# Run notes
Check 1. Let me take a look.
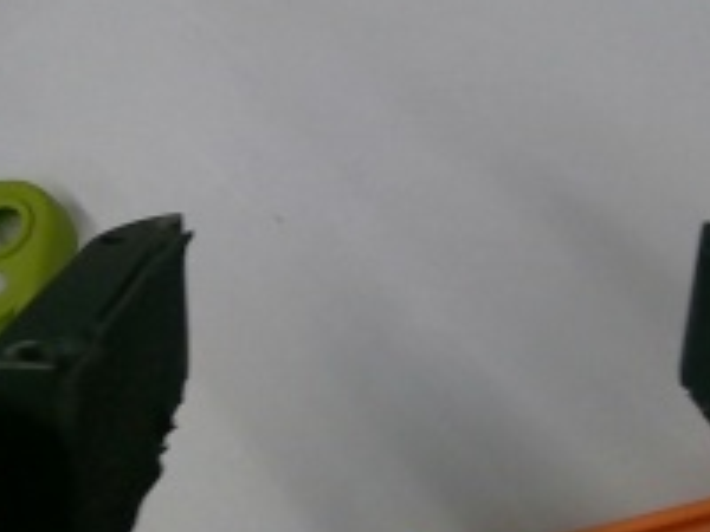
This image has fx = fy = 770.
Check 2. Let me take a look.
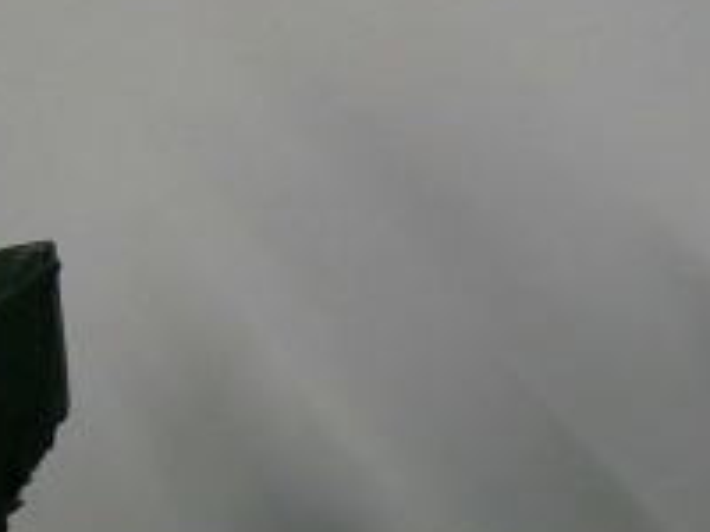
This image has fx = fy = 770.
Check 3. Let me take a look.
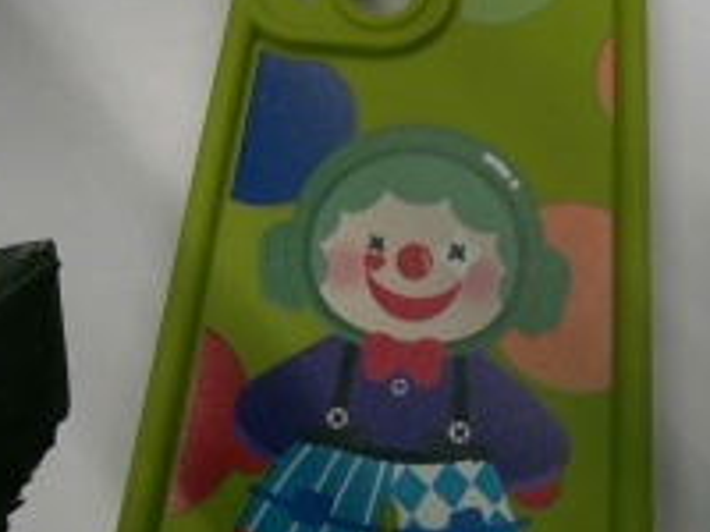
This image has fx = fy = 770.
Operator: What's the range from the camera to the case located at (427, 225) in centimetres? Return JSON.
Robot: {"answer_cm": 12.5}
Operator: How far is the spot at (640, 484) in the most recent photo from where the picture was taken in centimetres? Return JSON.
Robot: {"answer_cm": 11.1}
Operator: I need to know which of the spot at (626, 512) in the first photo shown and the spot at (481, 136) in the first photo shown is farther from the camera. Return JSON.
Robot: {"answer": "spot at (481, 136) in the first photo shown"}
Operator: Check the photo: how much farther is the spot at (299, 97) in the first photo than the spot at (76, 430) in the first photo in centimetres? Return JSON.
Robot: {"answer_cm": 14.6}
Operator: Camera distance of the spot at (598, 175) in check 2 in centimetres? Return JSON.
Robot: {"answer_cm": 15.5}
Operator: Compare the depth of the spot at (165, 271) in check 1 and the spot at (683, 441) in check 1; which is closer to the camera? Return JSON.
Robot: {"answer": "spot at (165, 271) in check 1"}
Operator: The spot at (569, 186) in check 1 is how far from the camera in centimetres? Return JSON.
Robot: {"answer_cm": 19.2}
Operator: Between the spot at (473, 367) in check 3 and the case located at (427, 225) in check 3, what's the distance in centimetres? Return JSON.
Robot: {"answer_cm": 2.4}
